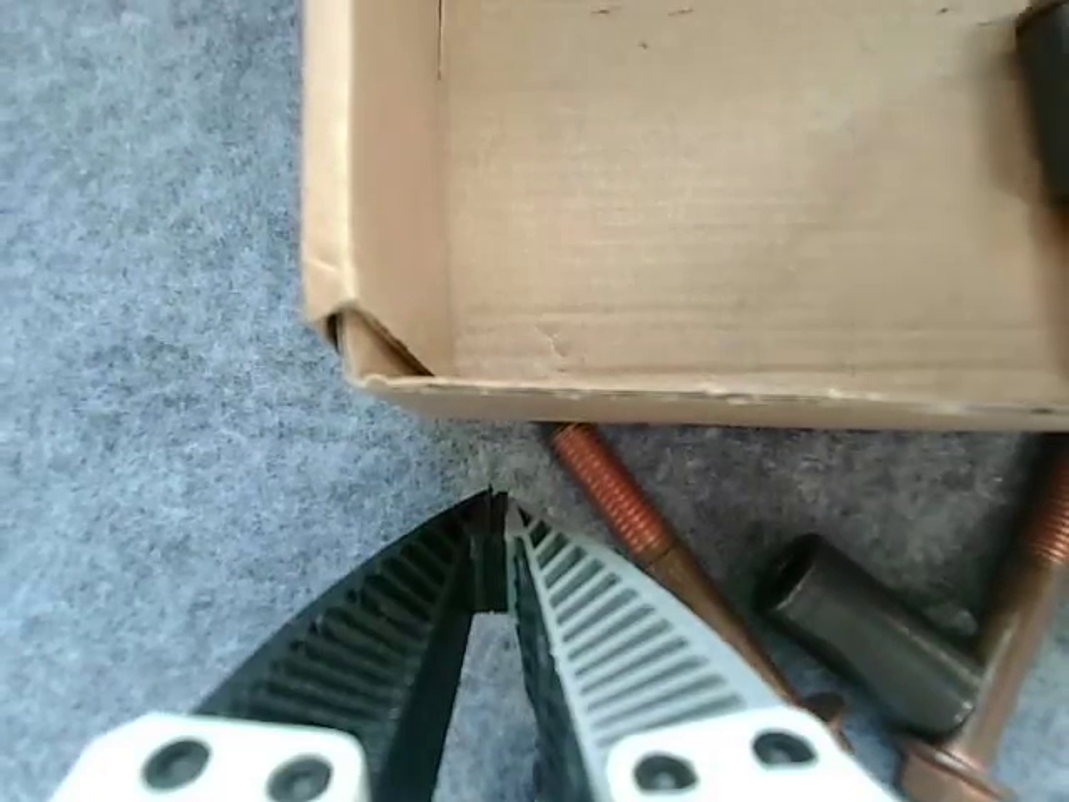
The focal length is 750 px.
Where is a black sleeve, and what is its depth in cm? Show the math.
Pixel: (871, 635)
Opposite edges: (842, 673), (901, 601)
Span in the image = √((901 - 842)² + (673 - 601)²) = 93 px
True span ≈ 1.5 cm
Depth = focal length × true span / span in the image = 750 × 1.5 / 93 = 12.1 cm
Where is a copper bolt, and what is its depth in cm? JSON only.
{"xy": [627, 500], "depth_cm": 12.9}
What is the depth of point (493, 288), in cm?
13.4
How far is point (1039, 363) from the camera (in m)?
0.134
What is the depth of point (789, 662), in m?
0.135
